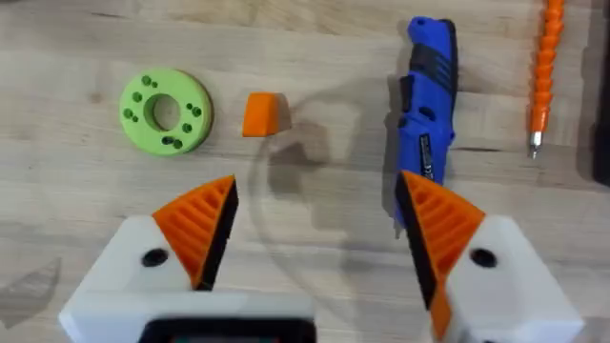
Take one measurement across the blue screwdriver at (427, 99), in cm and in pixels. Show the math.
Physical size: about 5.0 cm
Endpoints: (400, 98), (454, 101)
Size in pixels = sqrt((454 - 400)^2 + (101 - 98)^2) = 54 px
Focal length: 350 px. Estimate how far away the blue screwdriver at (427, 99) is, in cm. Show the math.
Distance = focal length * physical size / size in pixels = 350 * 5.0 / 54 = 32.4 cm
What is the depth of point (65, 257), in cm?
39.1
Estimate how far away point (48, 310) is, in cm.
39.9
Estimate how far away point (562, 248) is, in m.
0.378
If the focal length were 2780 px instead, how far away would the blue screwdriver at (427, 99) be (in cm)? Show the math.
Distance = focal length * physical size / size in pixels = 2780 * 5.0 / 54 = 257.4 cm
